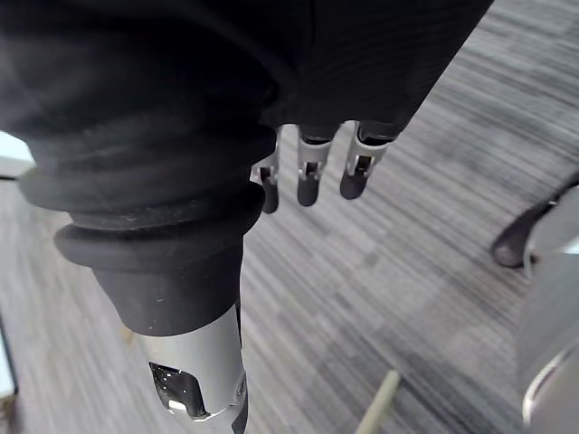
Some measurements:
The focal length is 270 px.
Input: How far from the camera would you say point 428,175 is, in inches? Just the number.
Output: 22.2
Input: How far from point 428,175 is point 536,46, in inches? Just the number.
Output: 11.0
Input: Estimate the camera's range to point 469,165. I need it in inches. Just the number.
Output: 20.8
